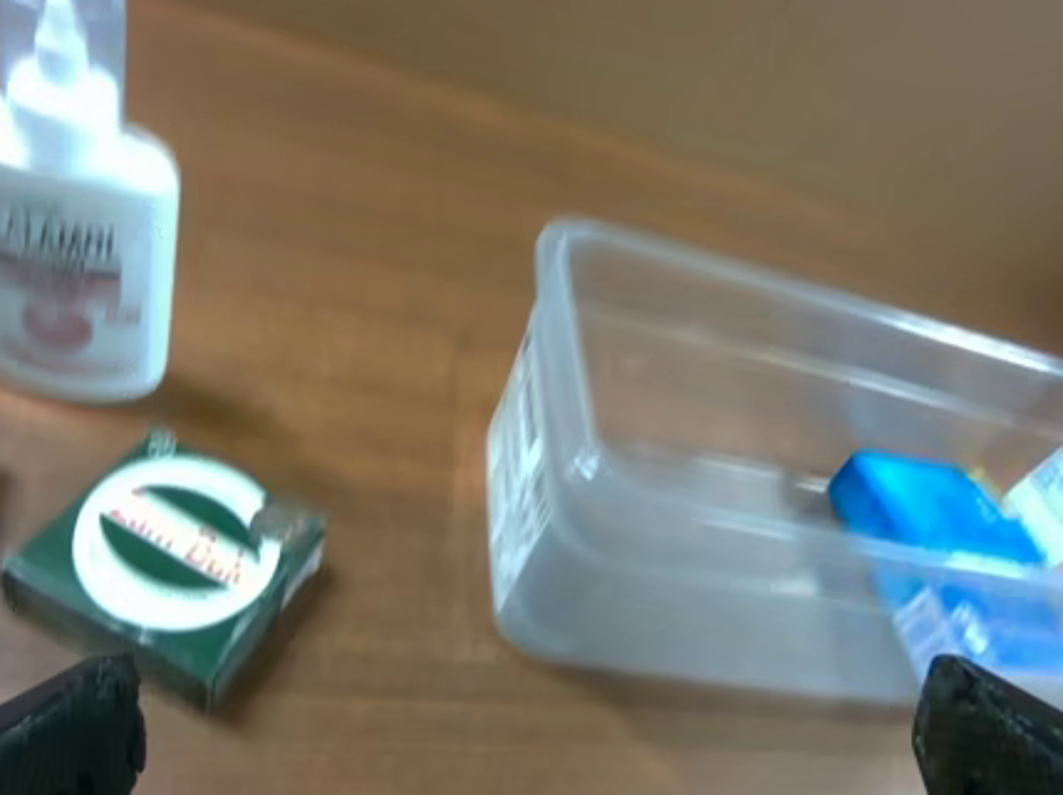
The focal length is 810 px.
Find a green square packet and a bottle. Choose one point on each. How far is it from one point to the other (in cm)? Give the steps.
Green square packet: pixel (162, 573), depth ≈ 22.4 cm
Bottle: pixel (63, 182), depth ≈ 22.3 cm
Difference across the image ≈ 11.3 cm
Depth difference = 22.4 - 22.3 = 0.1 cm
Distance = √(difference across the image² + depth difference²) = √(11.3² + 0.1²) = 11.3 cm
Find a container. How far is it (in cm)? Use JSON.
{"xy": [712, 375], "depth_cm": 34.8}
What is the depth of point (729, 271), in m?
0.309
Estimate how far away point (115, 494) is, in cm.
23.4
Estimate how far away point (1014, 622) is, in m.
0.271
